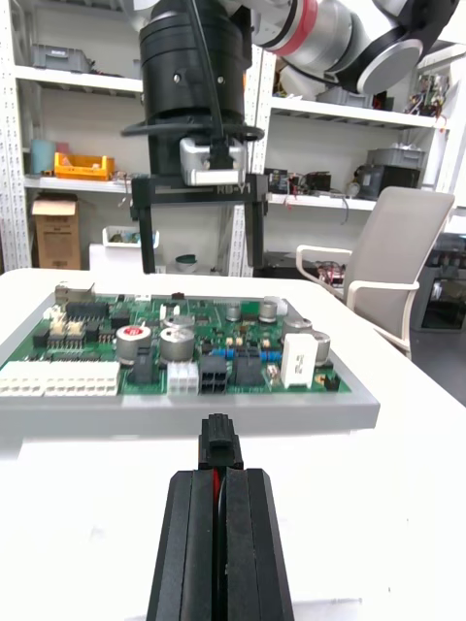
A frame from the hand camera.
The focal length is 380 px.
Question: Of the two, the spot at <426, 604> and the spot at <118, 252>, which is closest to the camera?
Answer: That would be the spot at <426, 604>.

Question: Work out how far the spot at <339, 32> is from the camera's viewpoint. Roughly is fine.
Answer: I'd say 37 centimetres.

Question: In this image, which is closer: the spot at <196, 387> or the spot at <395, 114>?
Answer: The spot at <196, 387> is in front.

Question: Estimate how far from the lens the spot at <21, 358> is. Roughly is fine.
Answer: Roughly 20 centimetres from the viewpoint.

